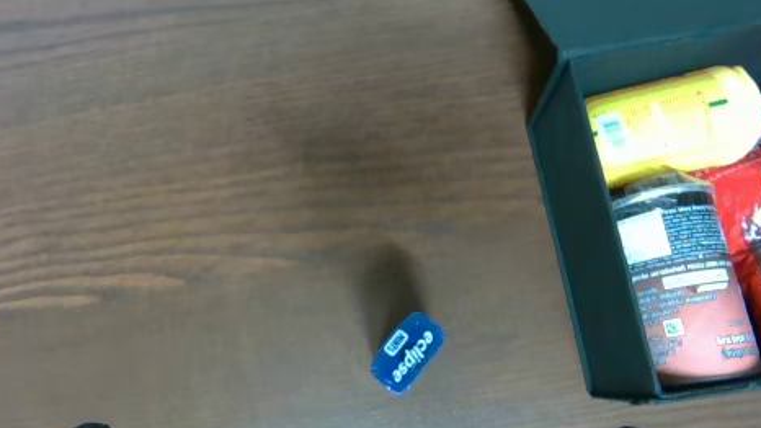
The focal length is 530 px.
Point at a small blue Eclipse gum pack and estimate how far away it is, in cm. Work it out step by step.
Location: (413, 342)
Opposite edges: (381, 383), (433, 320)
Size in the image = sqrt((433 - 381)^2 + (383 - 320)^2) = 82 px
True size ≈ 3.9 cm
Depth = focal length * true size / size in the image = 530 * 3.9 / 82 = 25.2 cm
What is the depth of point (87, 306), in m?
0.355
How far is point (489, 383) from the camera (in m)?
0.326
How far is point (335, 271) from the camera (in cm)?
34.7
